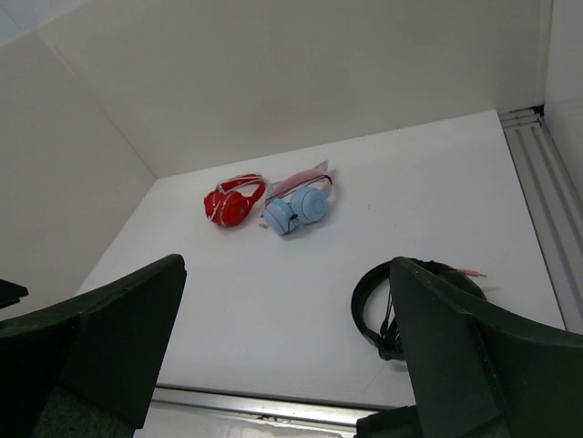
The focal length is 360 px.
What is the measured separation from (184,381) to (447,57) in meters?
0.868

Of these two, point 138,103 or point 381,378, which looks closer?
point 381,378

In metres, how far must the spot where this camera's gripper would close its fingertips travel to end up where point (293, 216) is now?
0.627

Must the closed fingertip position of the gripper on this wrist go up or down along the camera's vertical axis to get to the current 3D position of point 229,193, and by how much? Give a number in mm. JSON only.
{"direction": "up", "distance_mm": 75}

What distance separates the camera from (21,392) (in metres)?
0.064

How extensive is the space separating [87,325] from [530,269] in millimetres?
630

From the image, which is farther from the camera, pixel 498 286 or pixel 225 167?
pixel 225 167

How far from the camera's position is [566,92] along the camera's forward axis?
673mm

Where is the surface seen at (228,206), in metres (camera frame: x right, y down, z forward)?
(-0.174, -0.024, 0.874)

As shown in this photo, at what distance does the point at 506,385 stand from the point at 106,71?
1.189 m

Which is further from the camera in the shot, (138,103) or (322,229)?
(138,103)

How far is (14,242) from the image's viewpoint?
856 mm

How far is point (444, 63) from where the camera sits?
810 mm

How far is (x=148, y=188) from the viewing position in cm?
126.1

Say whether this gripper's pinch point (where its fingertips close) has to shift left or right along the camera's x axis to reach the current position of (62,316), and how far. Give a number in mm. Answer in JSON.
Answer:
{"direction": "left", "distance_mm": 48}

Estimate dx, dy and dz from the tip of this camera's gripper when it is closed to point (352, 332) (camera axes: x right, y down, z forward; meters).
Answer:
(0.093, 0.174, 0.444)

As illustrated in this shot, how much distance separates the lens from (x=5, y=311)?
82.3cm

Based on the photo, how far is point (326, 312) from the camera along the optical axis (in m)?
0.640

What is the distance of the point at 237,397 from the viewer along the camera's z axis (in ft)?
1.926

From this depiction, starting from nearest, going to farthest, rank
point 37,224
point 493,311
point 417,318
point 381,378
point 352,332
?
point 493,311 < point 417,318 < point 381,378 < point 352,332 < point 37,224

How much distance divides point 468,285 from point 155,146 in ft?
3.404

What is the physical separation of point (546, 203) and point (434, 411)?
2.234ft

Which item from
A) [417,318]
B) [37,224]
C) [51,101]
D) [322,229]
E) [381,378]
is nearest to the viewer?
[417,318]

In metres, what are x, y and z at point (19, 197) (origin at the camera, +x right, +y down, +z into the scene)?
(-0.697, -0.047, 0.880)

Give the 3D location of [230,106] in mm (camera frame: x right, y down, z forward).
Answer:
(-197, -311, 1010)

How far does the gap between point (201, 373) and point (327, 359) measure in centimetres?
23.9

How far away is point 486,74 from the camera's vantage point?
80.9 centimetres
